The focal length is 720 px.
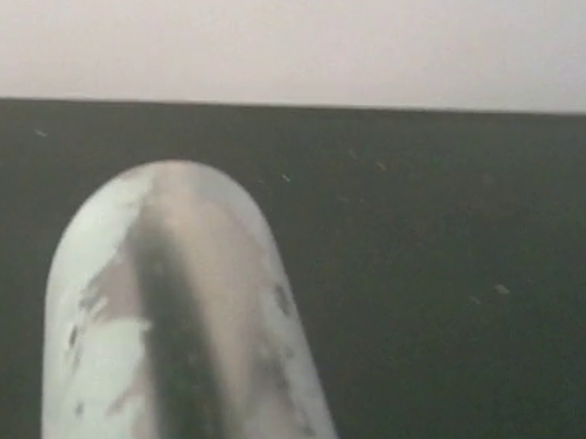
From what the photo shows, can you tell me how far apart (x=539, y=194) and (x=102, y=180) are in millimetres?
314

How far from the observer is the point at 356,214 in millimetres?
514

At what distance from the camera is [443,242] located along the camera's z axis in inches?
19.60

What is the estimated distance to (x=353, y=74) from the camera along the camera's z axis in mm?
602

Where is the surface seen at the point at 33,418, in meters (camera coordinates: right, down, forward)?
(-0.144, 0.111, 0.387)

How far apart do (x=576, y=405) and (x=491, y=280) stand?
0.09 metres

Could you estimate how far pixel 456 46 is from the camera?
0.58 m

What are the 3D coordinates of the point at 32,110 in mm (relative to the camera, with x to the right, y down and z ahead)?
(-227, -94, 591)

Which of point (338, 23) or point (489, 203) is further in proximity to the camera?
point (338, 23)

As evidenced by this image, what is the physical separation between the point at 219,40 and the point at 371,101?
140 millimetres

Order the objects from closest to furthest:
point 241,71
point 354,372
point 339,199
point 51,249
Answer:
point 354,372 → point 51,249 → point 339,199 → point 241,71

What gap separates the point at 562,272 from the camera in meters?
0.48

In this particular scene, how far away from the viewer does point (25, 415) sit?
1.276 ft

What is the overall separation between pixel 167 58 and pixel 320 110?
0.449 feet

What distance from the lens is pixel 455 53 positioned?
58.7 cm

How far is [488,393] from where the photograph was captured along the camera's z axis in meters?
0.42

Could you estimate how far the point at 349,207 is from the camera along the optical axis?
0.52 m

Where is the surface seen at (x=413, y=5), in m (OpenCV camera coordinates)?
(0.091, -0.164, 0.557)

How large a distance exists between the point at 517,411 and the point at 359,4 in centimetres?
31.2

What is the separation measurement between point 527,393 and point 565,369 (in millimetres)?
29

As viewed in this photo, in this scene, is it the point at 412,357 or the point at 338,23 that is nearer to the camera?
the point at 412,357

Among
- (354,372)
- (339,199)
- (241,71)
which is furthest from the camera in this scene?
(241,71)
